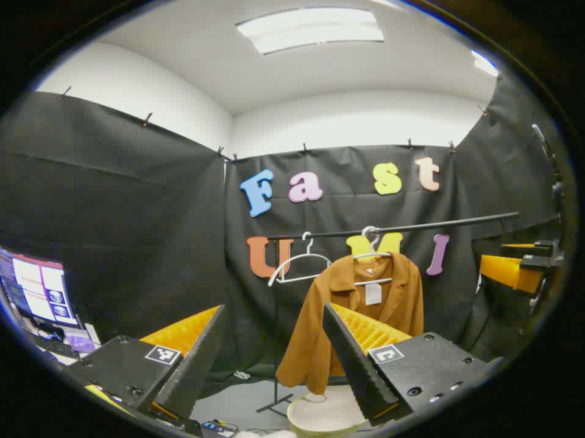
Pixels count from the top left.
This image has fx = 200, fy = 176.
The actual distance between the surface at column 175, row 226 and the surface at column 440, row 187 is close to 1562 millimetres.
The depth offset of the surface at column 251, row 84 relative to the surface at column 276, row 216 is 410 millimetres.
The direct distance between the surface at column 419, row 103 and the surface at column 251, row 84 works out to 1809 millimetres.
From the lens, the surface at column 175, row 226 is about 877 millimetres away.
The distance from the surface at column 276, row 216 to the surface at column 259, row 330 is 878 millimetres.
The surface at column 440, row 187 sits 965 millimetres from the camera.
